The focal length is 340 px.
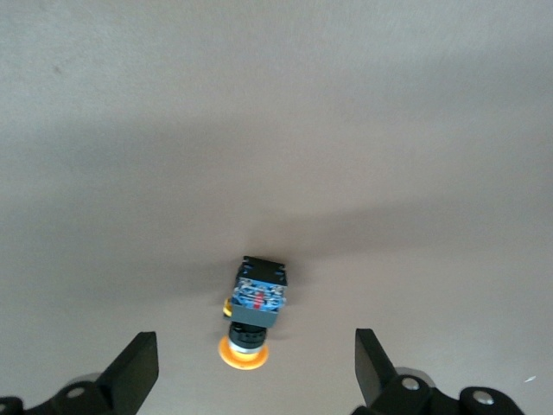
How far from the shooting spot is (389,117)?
213mm

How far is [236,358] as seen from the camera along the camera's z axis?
255 mm

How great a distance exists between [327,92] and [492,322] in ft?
0.784

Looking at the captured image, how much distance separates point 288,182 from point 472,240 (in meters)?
0.147

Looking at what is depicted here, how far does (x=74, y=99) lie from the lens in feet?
0.672

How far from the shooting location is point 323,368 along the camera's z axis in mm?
299

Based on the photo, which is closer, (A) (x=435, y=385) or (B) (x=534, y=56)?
(B) (x=534, y=56)

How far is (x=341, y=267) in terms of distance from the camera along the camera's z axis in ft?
0.844

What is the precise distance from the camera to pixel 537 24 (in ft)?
0.637

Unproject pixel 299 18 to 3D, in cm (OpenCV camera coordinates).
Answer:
(1.2, -11.0, 19.0)

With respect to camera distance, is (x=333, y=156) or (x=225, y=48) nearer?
(x=225, y=48)

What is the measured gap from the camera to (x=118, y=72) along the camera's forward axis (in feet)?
0.654

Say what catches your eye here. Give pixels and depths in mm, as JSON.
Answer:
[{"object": "yellow-capped button", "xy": [255, 307], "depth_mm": 234}]

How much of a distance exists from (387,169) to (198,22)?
14.9cm

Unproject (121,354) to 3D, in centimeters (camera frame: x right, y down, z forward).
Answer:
(-6.0, 5.5, 12.7)

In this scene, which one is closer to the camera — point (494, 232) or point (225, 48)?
point (225, 48)

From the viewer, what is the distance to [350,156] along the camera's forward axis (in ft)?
0.732

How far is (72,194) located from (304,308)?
7.54 inches
